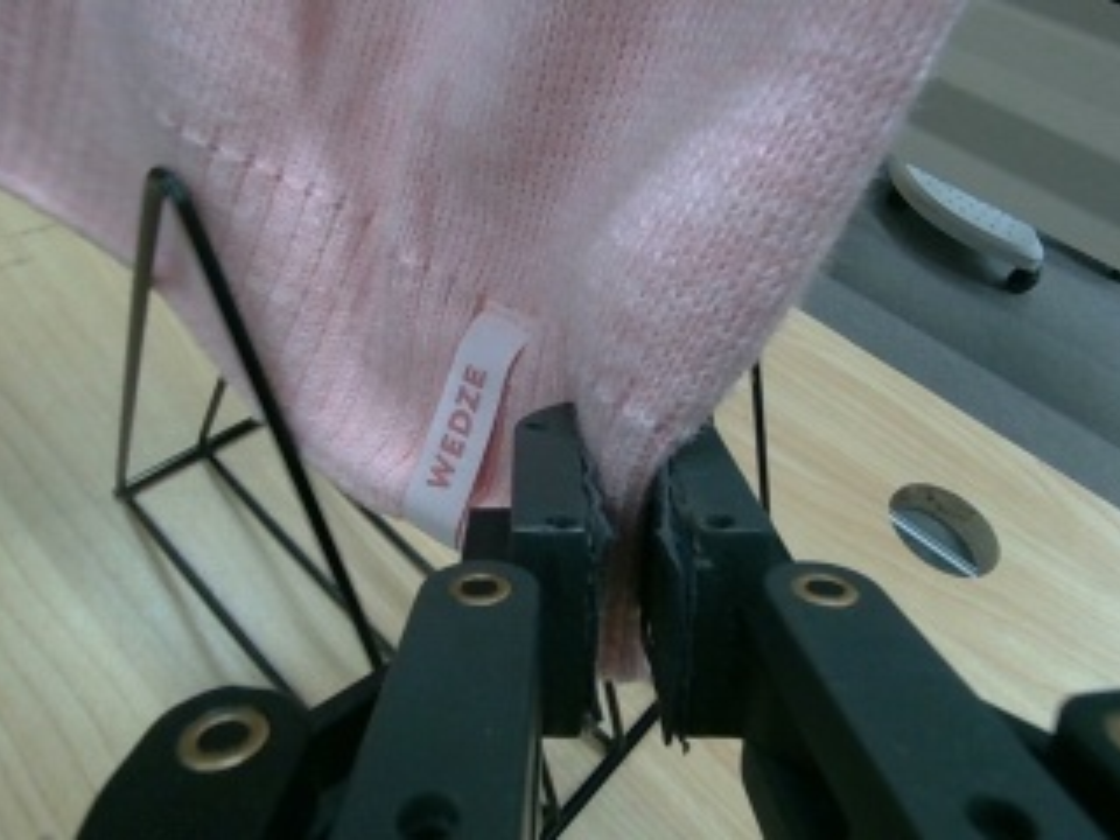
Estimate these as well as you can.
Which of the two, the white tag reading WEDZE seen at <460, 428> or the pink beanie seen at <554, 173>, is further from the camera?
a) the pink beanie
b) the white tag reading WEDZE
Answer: b
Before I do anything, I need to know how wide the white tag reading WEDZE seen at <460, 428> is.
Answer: 1.1 cm
